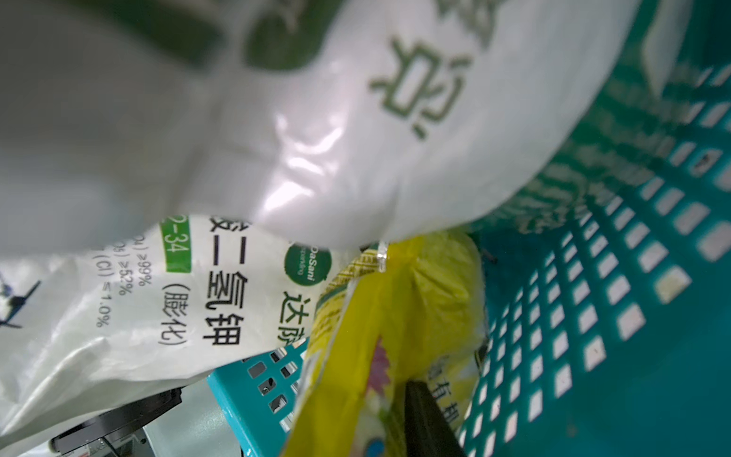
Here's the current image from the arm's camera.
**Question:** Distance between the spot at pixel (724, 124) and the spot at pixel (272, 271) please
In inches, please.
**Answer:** 5 in

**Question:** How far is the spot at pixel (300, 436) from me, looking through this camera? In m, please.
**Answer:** 0.06 m

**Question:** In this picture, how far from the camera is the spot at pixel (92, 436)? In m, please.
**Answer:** 0.27 m

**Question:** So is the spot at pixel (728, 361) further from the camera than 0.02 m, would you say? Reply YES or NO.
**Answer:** YES

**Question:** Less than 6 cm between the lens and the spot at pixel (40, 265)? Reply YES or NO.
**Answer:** NO

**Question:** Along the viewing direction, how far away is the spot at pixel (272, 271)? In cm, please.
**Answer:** 12 cm

